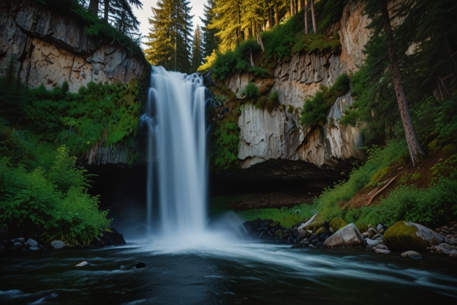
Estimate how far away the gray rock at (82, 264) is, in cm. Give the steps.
Edge pixels: (75, 266), (88, 261)
True size ≈ 29.5 cm
Size in pixels = √((88 − 75)² + (266 − 261)²) = 14 px
Focal length ≈ 230 px
Depth = focal length × true size ÷ size in pixels = 230 × 29.5 ÷ 14 = 484.6 cm
